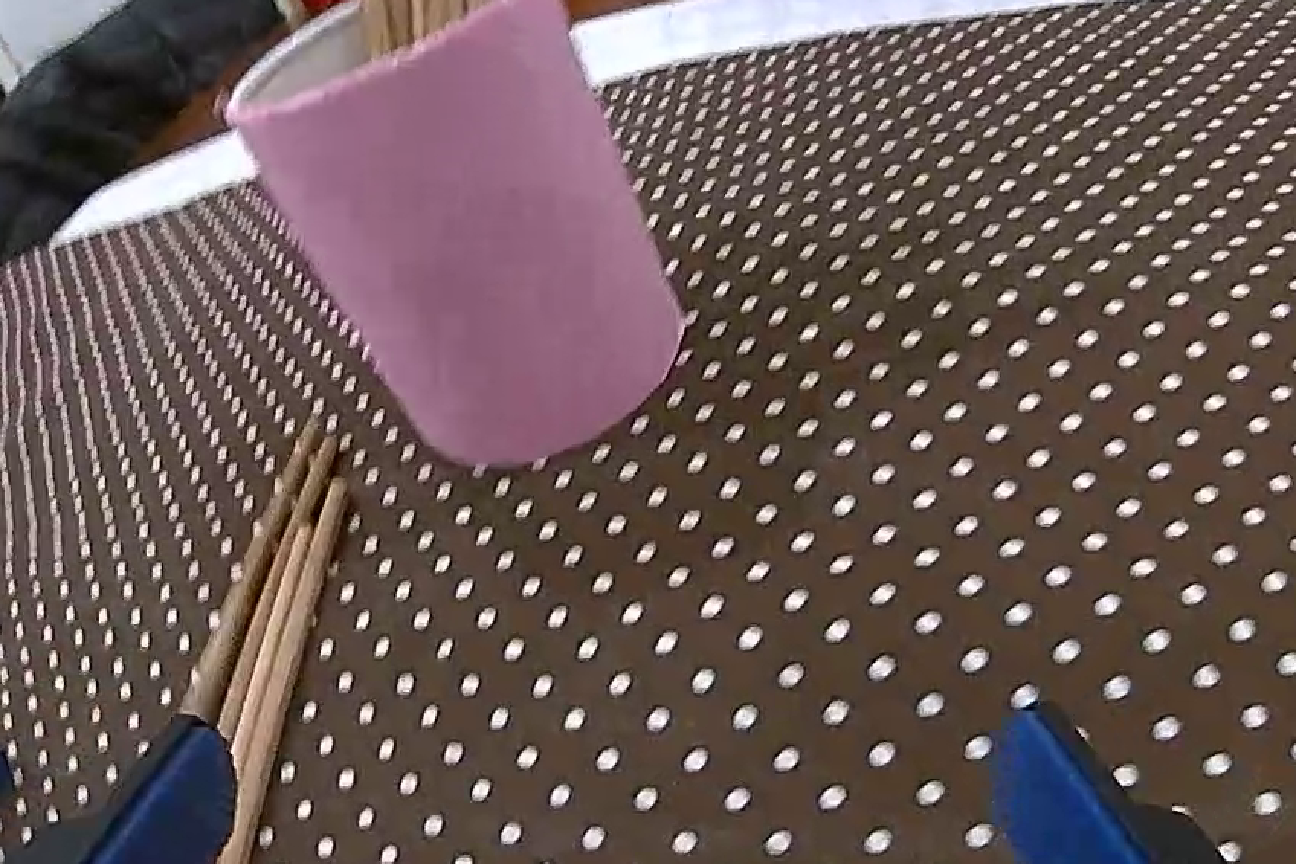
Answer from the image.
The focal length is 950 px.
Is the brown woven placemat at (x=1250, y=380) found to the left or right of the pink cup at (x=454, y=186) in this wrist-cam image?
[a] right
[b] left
a
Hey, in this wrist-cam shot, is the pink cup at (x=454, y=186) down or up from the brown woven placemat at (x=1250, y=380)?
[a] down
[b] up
b
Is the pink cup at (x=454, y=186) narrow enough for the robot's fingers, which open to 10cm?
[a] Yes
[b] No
a
